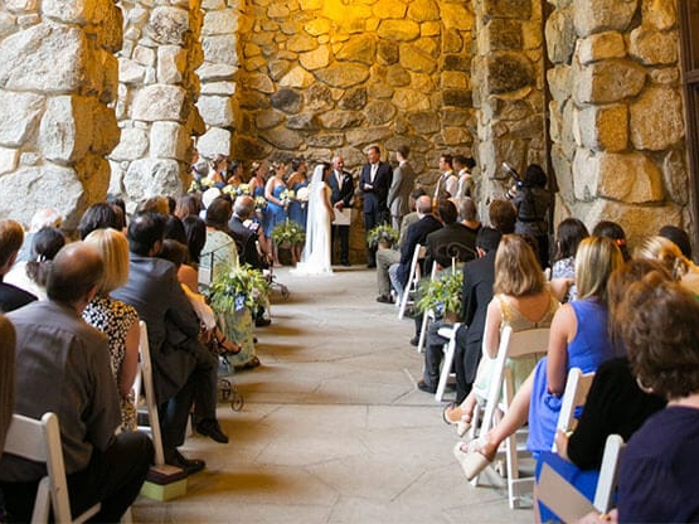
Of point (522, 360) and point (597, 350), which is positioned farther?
point (522, 360)

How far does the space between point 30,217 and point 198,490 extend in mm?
1678

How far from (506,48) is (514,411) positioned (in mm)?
6305

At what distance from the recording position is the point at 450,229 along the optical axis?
5.09 meters

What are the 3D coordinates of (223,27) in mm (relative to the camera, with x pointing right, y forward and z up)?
(-1975, 10050, 3685)

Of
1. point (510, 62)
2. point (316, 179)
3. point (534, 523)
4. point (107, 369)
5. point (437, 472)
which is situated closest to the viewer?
point (107, 369)

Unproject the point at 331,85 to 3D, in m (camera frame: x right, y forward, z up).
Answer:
(-0.29, 10.72, 2.97)

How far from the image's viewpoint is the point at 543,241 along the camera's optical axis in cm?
581

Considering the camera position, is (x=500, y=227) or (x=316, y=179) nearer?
(x=500, y=227)

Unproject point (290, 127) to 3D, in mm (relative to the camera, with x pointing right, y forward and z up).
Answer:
(-995, 10764, 2257)

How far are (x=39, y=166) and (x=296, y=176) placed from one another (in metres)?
6.96

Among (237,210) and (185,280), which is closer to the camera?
(185,280)

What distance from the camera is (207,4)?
33.0ft

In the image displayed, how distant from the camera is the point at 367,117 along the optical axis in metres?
10.8

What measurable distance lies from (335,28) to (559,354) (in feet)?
31.3

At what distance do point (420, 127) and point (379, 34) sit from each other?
1711mm

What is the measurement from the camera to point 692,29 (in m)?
3.95

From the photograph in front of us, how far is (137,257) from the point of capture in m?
2.91

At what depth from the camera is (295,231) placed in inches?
390

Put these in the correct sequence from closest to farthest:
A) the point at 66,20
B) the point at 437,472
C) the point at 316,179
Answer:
the point at 437,472 < the point at 66,20 < the point at 316,179

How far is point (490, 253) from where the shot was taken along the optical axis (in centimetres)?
359

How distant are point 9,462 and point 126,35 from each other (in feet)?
18.6

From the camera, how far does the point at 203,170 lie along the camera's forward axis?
8.97 metres
